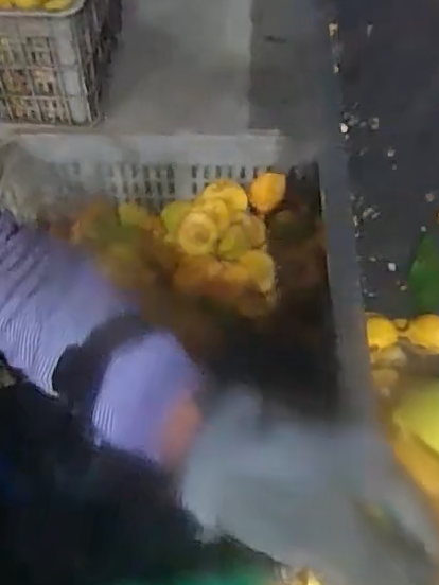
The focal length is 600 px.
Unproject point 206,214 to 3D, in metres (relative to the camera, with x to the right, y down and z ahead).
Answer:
(-0.020, -0.112, 0.841)

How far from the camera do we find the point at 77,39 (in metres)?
1.02

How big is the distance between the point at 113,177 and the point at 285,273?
0.957 ft

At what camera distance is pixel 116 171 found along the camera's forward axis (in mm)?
861

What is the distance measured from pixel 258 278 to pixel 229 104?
728mm

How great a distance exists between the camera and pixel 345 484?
0.918 feet

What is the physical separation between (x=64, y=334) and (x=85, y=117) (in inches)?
36.63

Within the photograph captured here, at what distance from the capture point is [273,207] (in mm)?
879

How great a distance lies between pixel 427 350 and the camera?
0.51 metres

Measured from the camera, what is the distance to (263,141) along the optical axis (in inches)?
32.55

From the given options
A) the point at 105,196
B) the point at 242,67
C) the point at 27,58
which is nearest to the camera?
the point at 105,196

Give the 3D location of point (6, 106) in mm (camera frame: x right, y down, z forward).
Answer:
(-433, -381, 1163)

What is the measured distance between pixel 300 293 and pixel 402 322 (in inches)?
14.53

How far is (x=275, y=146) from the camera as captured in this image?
0.83 m

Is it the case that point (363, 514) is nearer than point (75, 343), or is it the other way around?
point (363, 514)

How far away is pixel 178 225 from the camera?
2.777ft

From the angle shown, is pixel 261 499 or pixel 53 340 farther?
pixel 53 340

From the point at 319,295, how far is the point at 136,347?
0.59 m

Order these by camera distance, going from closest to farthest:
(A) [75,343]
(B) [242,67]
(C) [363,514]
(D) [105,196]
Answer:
1. (C) [363,514]
2. (A) [75,343]
3. (D) [105,196]
4. (B) [242,67]

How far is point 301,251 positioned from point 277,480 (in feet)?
2.02

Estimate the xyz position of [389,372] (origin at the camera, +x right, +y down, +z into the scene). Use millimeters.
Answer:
(130, 60, 484)

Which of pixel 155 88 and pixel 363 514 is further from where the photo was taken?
pixel 155 88

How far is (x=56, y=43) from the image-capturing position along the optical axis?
102.1cm
